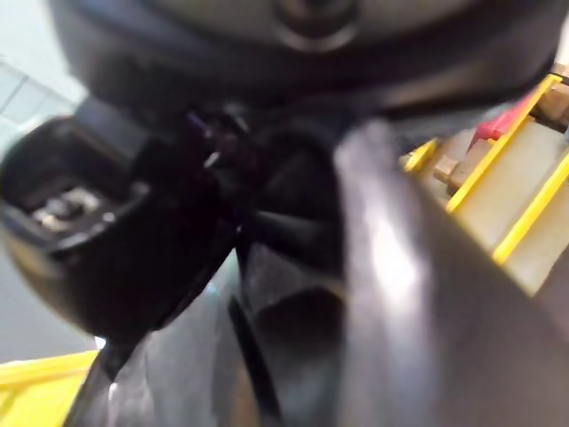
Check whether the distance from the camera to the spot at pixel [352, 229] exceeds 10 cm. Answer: No
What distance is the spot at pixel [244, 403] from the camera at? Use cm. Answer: 6.3 cm
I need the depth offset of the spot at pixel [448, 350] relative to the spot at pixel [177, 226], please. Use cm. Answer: -2.9 cm
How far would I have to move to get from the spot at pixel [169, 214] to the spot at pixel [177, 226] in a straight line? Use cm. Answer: 0.4 cm
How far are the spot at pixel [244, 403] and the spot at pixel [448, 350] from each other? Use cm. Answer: 4.9 cm
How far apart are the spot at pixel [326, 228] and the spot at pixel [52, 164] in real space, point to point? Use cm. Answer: 5.5 cm
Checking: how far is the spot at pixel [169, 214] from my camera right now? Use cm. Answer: 6.2 cm
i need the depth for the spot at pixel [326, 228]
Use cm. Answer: 5.8 cm
